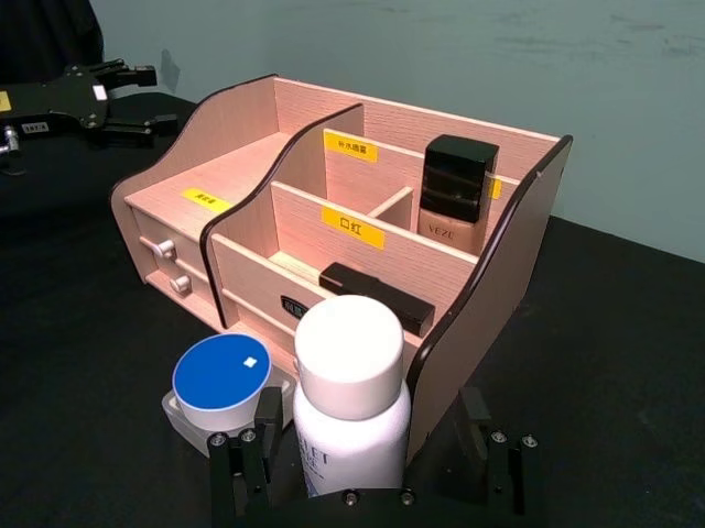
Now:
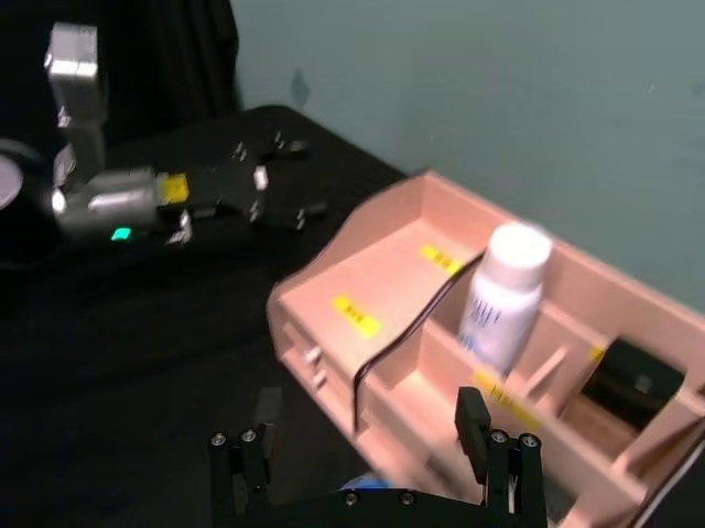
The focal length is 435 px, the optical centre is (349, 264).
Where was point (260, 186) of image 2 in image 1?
[99, 99]
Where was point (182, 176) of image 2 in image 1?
[3, 92]
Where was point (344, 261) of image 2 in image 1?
[199, 165]
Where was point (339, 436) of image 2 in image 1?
[209, 332]
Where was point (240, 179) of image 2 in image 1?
[75, 93]
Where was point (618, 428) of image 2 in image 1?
[458, 223]
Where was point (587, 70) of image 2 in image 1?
out of view
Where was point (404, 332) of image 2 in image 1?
[252, 192]
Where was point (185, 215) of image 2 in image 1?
[11, 129]
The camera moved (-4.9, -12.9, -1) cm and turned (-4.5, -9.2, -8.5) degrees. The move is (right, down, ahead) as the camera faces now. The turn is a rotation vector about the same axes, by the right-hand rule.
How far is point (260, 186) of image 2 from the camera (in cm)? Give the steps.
In image 1: (99, 99)
Lens distortion: small
Without the rotation = (99, 99) rotated by (4.5, 9.2, 8.5) degrees = (205, 43)
Shift in y = 43 - 186 = -143 px
Pixels from centre = 43 - 264 = -221 px
Depth = (focal length * move down - pixels from centre * move ahead) / shift = (435 * (-12.9) - (-221) * (-1)) / (-143) = (-5611.5 - 221) / (-143) = -5832.5 / (-143) = 40.8 cm
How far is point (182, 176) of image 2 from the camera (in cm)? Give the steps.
In image 1: (3, 92)
Lens distortion: small
Without the rotation = (3, 92) rotated by (4.5, 9.2, 8.5) degrees = (123, 29)
Shift in y = 29 - 176 = -147 px
Pixels from centre = 29 - 264 = -235 px
Depth = (focal length * move down - pixels from centre * move ahead) / shift = (435 * (-12.9) - (-235) * (-1)) / (-147) = (-5611.5 - 235) / (-147) = -5846.5 / (-147) = 39.8 cm
